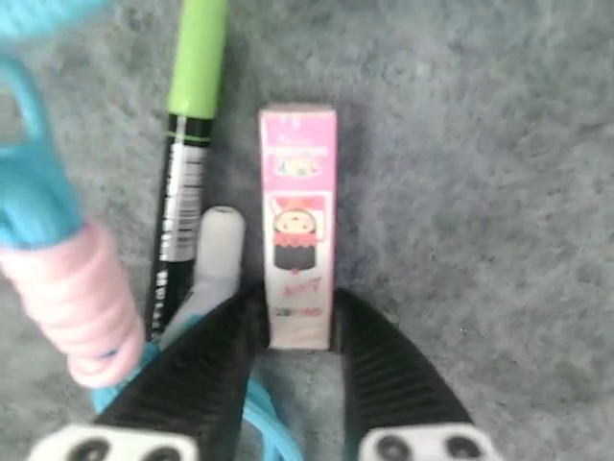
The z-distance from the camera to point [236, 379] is 4 inches.
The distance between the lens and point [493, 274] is 5 inches.
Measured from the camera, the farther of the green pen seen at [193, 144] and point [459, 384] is point [459, 384].
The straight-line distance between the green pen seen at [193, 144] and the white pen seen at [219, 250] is 1 inch.
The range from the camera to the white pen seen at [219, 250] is 4 inches.
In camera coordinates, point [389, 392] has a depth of 3 inches.
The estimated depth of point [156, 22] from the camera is 4 inches.
